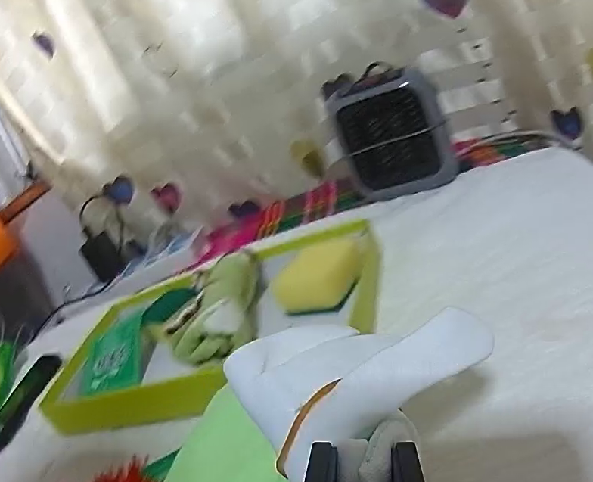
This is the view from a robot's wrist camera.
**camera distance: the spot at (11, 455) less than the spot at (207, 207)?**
yes

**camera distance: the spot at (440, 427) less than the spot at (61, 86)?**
yes

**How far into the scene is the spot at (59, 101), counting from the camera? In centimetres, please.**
59.0 centimeters

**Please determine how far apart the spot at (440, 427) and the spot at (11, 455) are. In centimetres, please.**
40.7 centimeters

